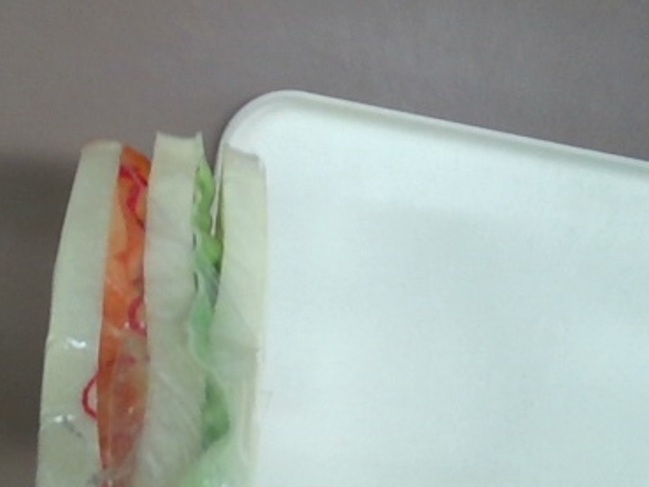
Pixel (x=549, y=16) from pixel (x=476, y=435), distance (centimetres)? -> 22.2 cm.
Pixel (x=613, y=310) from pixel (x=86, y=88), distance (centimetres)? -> 29.9 cm.
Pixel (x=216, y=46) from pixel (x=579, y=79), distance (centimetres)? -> 18.1 cm.
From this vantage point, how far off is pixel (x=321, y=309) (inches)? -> 14.2 in.
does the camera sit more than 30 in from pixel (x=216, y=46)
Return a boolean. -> False
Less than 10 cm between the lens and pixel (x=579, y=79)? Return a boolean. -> False
